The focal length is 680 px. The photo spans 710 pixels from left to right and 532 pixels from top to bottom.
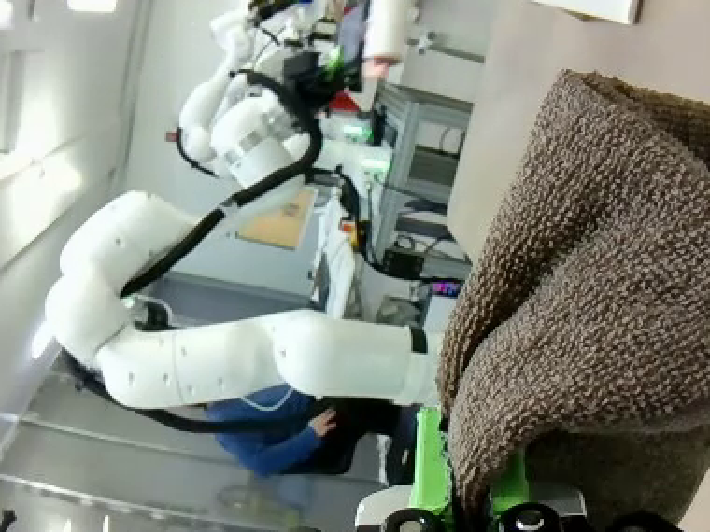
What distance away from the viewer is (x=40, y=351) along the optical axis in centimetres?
414.2

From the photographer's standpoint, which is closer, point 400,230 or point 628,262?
point 628,262

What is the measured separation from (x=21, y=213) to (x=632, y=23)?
3.69 metres

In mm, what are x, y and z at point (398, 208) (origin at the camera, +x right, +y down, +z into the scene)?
(153, -200, 2357)

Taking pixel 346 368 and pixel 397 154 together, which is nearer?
pixel 346 368

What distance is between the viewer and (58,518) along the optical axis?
319.9cm

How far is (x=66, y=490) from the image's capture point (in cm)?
336.0

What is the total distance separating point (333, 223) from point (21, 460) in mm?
2335

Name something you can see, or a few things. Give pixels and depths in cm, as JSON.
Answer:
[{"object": "folded cloth", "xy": [624, 269], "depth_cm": 11.5}]

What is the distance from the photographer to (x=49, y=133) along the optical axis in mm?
3784

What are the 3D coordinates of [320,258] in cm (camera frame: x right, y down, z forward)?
(-15.7, -3.4, 310.5)

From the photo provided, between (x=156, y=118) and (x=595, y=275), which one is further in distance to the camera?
(x=156, y=118)

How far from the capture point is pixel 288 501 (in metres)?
3.82

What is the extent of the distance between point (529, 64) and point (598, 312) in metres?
0.79

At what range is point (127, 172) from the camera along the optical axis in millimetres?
5516

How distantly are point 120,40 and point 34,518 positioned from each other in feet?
11.20

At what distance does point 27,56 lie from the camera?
3222 mm

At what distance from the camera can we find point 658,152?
11.4cm
